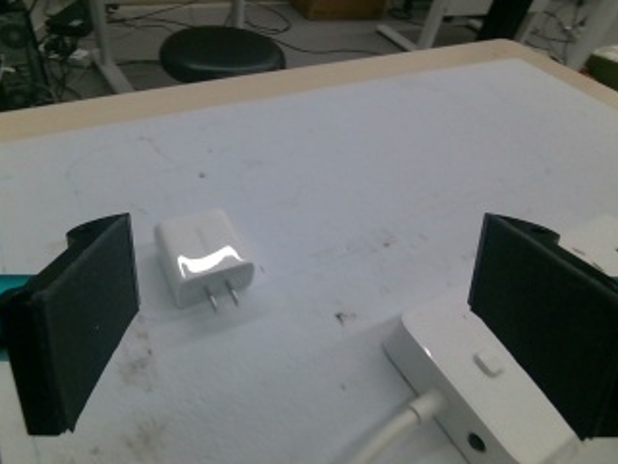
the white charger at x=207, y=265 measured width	4.6 cm
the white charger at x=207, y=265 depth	23.6 cm
